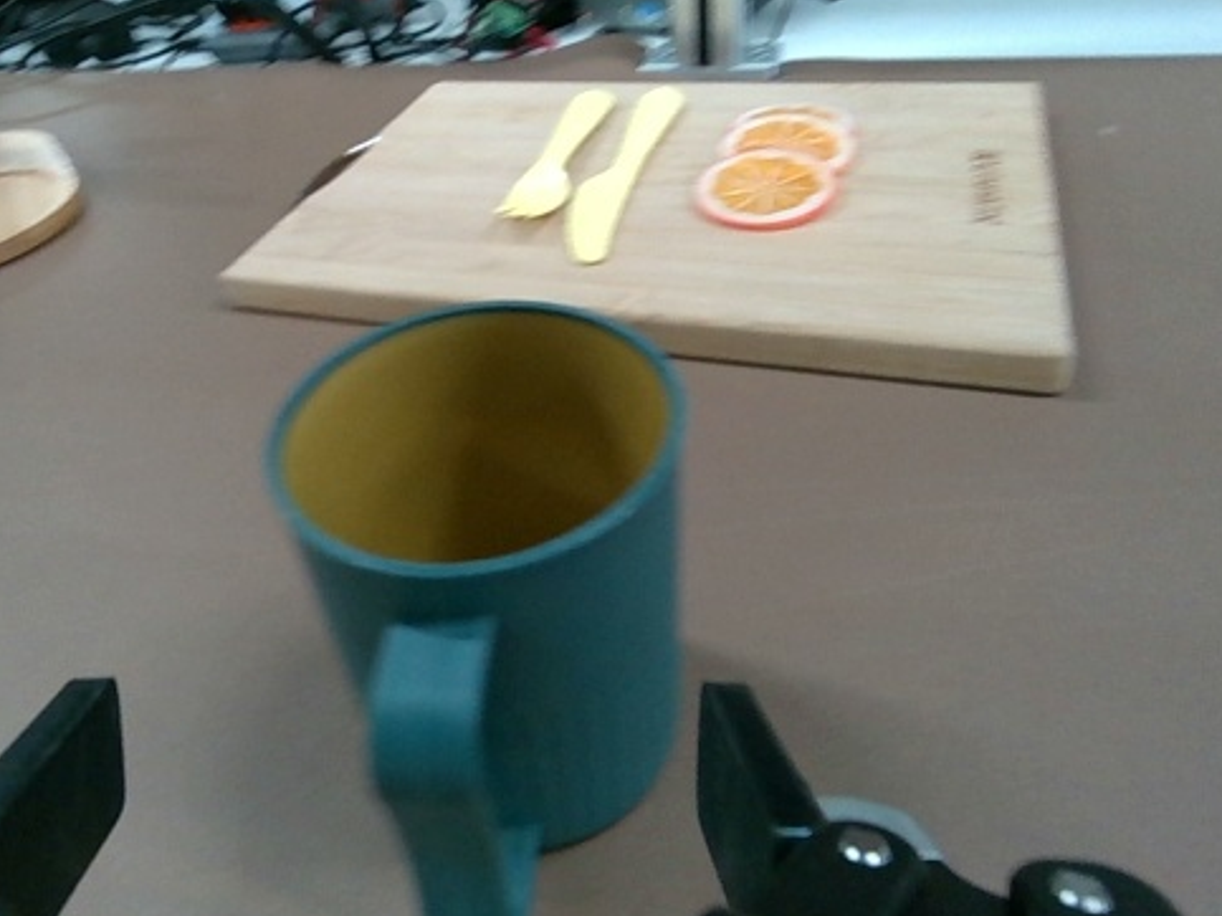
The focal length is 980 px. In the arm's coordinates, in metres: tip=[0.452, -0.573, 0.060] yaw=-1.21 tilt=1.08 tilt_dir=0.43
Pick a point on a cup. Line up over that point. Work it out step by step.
Cup: pixel (487, 588)
Where the gripper would land: (409, 738)
Error right in the picture ≈ 0.016 m
Error up in the picture ≈ 0.012 m
Picture right, in the arm's axes = (cos(yaw), sin(yaw)) = (cos(-1.21), sin(-1.21)) = (0.353, -0.936)
Picture up, in the arm's axes = (-sin(yaw), cos(yaw)) = (0.936, 0.353)
Move = error right × picture right + error up × picture up = 0.016 × (0.353, -0.936) + 0.012 × (0.936, 0.353) = (0.017, -0.011) m
Target = tip + move = (0.452, -0.573) + (0.017, -0.011) = (0.469, -0.584) m
Length of the move = √(0.017² + (-0.011)²) = 0.02025 m
Lined up before the move (within 0.02 m)? 0.02025 ≥ 0.02, so no
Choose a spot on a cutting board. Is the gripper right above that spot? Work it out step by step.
Cutting board: pixel (714, 234)
Where the gripper would land: (409, 738)
Error right in the picture ≈ 0.106 m
Error up in the picture ≈ 0.260 m
Picture right, in the arm's axes = (cos(yaw), sin(yaw)) = (cos(-1.21), sin(-1.21)) = (0.353, -0.936)
Picture up, in the arm's axes = (-sin(yaw), cos(yaw)) = (0.936, 0.353)
Move = error right × picture right + error up × picture up = 0.106 × (0.353, -0.936) + 0.260 × (0.936, 0.353) = (0.281, -0.007) m
Target = tip + move = (0.452, -0.573) + (0.281, -0.007) = (0.733, -0.580) m
Length of the move = √(0.281² + (-0.007)²) = 0.281 m
Lined up (within 0.02 m)? 0.281 ≥ 0.02, so no
